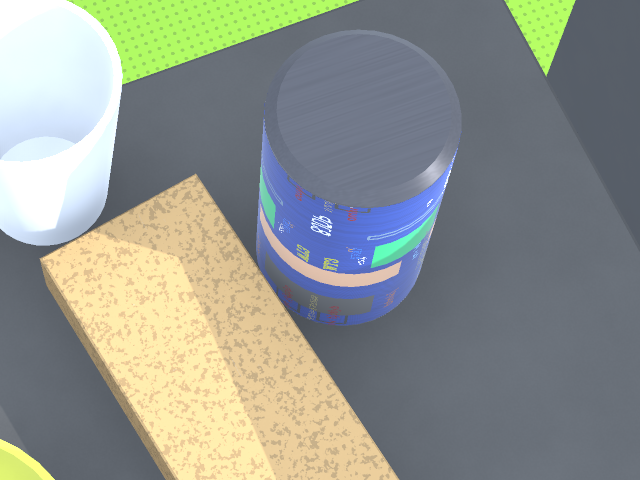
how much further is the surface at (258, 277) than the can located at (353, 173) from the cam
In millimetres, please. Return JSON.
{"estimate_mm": 84}

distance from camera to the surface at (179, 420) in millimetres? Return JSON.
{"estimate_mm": 604}

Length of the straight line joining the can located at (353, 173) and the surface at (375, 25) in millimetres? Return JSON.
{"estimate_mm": 177}

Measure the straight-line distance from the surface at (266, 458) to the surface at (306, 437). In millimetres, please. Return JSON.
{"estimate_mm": 16}

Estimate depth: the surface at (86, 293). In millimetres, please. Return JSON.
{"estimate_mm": 621}

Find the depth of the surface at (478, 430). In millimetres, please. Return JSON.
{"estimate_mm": 640}

